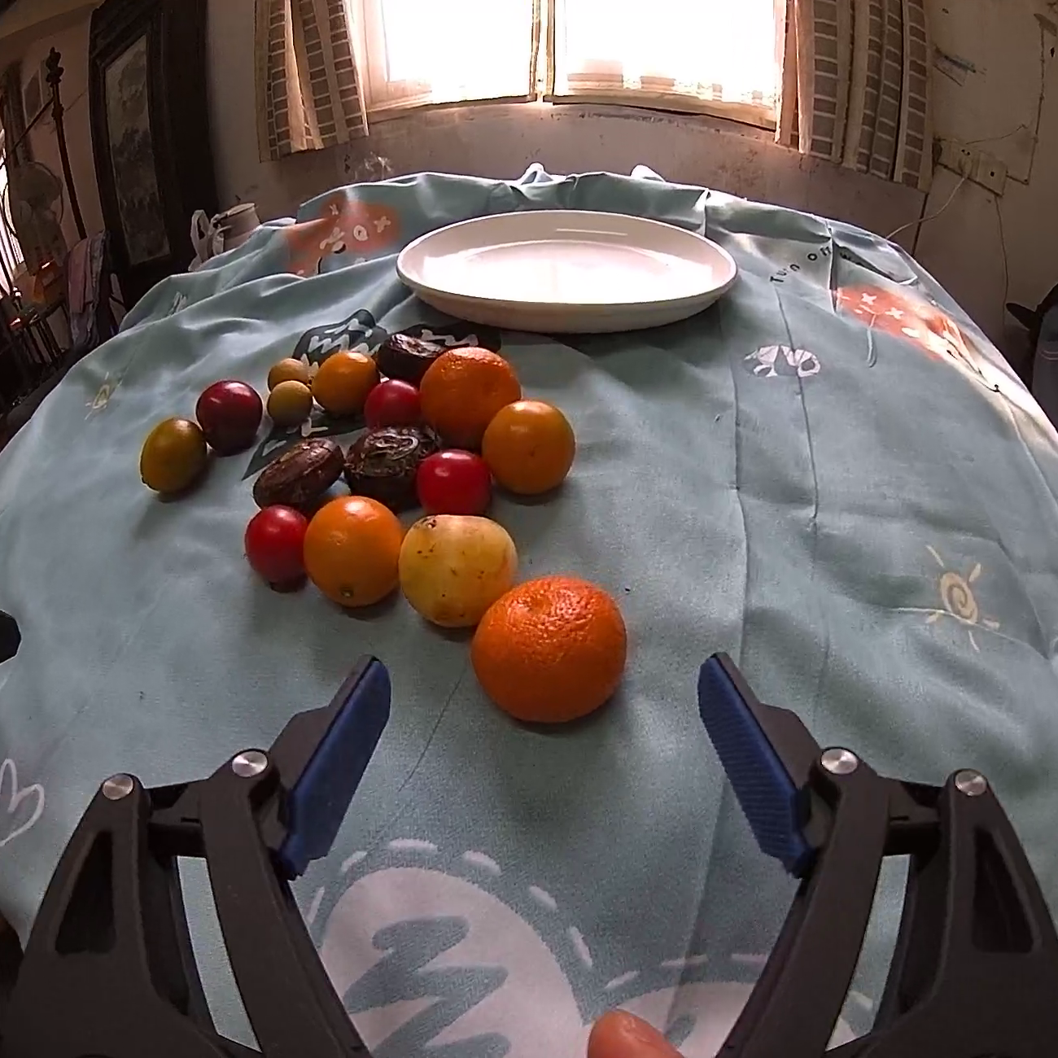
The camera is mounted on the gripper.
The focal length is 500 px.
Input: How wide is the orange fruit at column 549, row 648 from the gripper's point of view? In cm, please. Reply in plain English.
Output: Just about 4.4 cm.
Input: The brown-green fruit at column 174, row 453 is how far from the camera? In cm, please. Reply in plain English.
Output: Depth: 20.5 cm.
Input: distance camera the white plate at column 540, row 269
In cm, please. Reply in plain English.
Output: Estimated at 37.0 cm.
